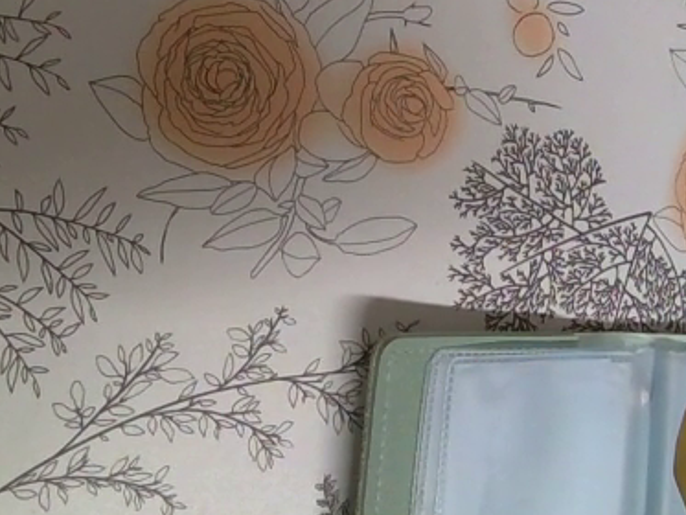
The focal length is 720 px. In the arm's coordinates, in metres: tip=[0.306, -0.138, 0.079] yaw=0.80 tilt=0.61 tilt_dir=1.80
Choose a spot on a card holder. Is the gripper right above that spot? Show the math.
Card holder: pixel (548, 506)
Where the gripper would land: (218, 348)
Error right in the image: about 0.085 m
Error up in the image: about -0.047 m
Image right, in the arm's axes = (cos(yaw), sin(yaw)) = (cos(0.80), sin(0.80)) = (0.697, 0.717)
Image up, in the arm's axes = (-sin(yaw), cos(yaw)) = (-0.717, 0.697)
Move = error right * image right + error up * image up = 0.085 * (0.697, 0.717) + (-0.047) * (-0.717, 0.697) = (0.093, 0.028) m
Target = tip + move = (0.306, -0.138) + (0.093, 0.028) = (0.399, -0.110) m
Length of the move = sqrt(0.093^2 + 0.028^2) = 0.097 m
Lined up (within 0.02 m)? 0.097 >= 0.02, so no
